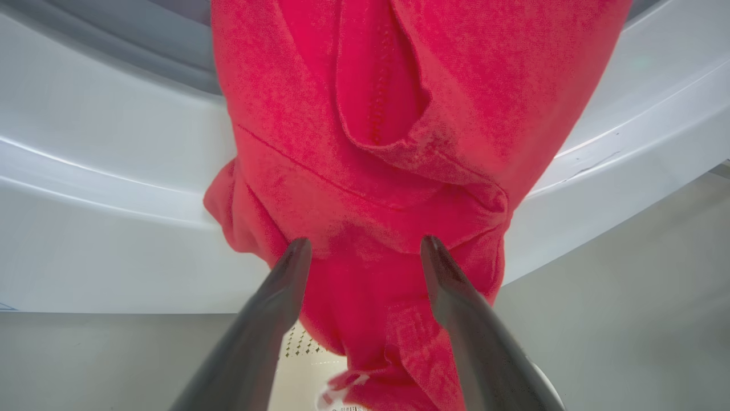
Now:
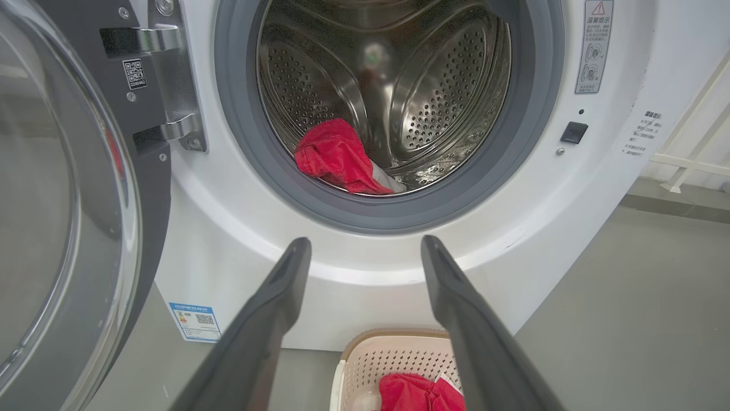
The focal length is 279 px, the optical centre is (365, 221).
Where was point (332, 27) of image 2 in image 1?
out of view
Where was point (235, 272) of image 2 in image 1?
out of view
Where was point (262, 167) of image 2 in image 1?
out of view
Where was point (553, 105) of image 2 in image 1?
out of view
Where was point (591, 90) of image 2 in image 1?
out of view
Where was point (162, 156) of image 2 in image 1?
out of view
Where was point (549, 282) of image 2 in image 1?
[565, 241]
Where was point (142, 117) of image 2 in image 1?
out of view
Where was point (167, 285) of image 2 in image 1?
out of view
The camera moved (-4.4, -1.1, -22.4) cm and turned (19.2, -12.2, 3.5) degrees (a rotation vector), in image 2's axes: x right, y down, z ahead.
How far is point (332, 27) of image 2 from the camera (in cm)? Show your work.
Same point in image 1: out of view, so can't triangulate
Depth ≈ 53.2 cm
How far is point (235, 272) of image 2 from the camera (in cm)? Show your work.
Same point in image 1: out of view, so can't triangulate
Depth ≈ 39.2 cm
